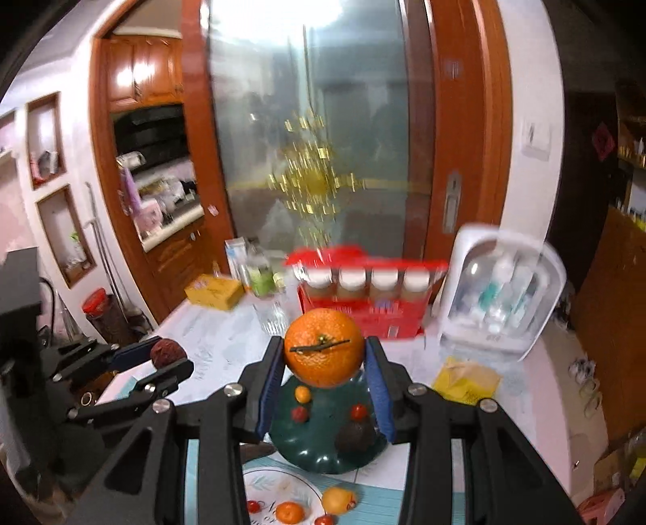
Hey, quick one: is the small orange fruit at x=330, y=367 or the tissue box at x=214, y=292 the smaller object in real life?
the small orange fruit

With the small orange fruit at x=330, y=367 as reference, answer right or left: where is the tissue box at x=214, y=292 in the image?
left

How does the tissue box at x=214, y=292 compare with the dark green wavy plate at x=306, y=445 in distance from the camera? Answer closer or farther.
farther

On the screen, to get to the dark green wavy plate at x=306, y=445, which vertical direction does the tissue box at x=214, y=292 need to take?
down

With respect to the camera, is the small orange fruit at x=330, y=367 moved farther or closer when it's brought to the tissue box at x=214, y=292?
farther

